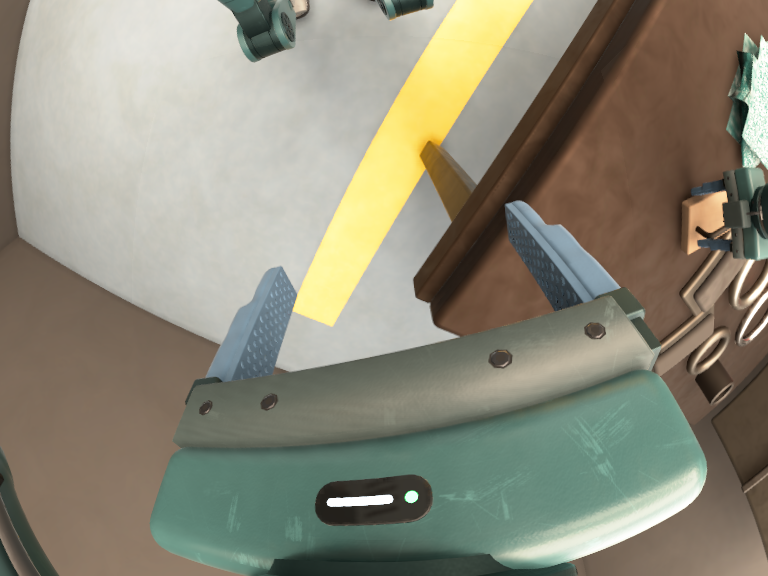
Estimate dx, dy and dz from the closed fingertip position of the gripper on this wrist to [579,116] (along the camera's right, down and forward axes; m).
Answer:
(0.225, -0.184, 0.139)

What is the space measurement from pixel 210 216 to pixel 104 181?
619mm

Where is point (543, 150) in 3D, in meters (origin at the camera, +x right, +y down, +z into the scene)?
(0.200, -0.173, 0.344)

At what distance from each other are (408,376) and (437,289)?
1.438ft

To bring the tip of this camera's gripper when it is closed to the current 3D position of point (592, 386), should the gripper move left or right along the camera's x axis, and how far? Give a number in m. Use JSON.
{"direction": "right", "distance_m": 0.033}

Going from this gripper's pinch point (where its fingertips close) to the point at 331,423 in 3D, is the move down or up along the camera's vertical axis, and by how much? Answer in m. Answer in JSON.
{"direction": "down", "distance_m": 0.043}

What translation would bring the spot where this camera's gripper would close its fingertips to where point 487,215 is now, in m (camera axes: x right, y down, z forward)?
(0.138, -0.082, 0.268)

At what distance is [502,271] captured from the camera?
1.318ft

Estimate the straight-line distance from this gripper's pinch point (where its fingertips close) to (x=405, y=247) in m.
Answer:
1.123

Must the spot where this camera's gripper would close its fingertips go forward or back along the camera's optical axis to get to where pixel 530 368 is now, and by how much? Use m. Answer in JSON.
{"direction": "back", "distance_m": 0.098}

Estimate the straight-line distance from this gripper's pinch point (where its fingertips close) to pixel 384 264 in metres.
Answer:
1.159

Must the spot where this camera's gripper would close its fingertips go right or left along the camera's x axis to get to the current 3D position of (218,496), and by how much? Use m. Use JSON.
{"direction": "left", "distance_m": 0.037}

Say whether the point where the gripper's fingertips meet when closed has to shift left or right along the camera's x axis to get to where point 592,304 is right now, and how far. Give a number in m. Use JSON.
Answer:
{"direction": "right", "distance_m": 0.040}

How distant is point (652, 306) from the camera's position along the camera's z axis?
444 millimetres

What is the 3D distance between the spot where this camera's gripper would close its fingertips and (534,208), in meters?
0.276

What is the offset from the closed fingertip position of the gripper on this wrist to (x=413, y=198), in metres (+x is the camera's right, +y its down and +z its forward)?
(0.103, -0.310, 0.990)

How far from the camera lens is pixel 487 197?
0.405 m

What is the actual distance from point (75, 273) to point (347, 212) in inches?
68.23

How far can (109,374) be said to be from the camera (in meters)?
1.094

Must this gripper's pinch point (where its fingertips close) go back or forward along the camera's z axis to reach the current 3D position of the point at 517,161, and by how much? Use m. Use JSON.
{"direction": "forward", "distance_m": 0.221}
